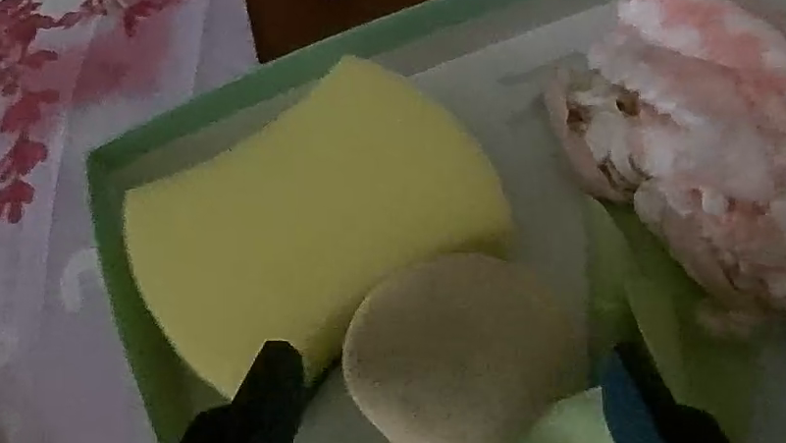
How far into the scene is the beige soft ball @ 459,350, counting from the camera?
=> around 12.7 centimeters
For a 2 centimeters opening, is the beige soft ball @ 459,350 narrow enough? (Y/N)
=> N
